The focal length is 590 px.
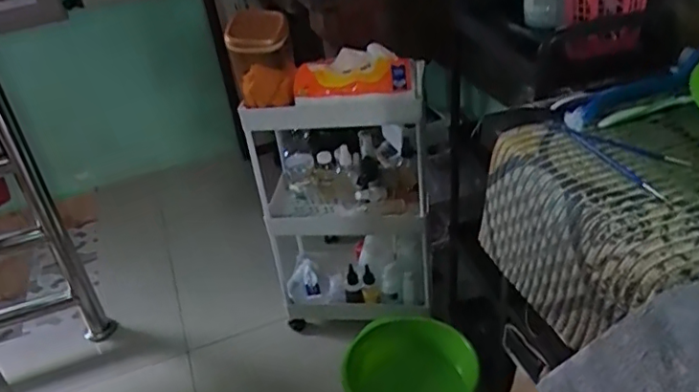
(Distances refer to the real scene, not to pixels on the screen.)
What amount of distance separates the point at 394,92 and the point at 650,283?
0.647m

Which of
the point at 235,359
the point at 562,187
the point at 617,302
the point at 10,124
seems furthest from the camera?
the point at 235,359

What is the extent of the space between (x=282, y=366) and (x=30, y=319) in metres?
0.717

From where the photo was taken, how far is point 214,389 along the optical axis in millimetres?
1558

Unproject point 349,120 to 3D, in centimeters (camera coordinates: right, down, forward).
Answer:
(0.1, -14.3, 111.4)

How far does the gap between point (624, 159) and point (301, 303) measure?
3.261 ft

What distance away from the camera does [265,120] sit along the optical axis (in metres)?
1.172

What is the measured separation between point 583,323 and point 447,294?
32.96 inches

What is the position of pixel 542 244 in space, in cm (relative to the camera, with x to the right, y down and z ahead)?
(19.7, 4.9, 59.9)

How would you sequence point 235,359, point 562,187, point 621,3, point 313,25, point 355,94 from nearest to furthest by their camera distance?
point 562,187 → point 621,3 → point 355,94 → point 313,25 → point 235,359

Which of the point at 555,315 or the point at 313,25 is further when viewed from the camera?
the point at 313,25

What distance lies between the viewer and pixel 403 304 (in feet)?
4.651

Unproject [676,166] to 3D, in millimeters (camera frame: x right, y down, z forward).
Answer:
(322, -29, 579)

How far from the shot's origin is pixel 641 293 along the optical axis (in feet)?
1.598

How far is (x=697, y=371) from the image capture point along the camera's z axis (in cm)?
43.5

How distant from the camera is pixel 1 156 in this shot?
4.582ft

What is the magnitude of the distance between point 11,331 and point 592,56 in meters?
1.630

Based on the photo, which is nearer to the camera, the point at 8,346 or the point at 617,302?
the point at 617,302

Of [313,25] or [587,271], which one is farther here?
[313,25]

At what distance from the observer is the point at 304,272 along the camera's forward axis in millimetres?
1523

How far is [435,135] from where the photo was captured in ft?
4.701

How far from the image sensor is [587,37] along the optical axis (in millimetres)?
752

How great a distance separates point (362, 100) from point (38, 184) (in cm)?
97.2
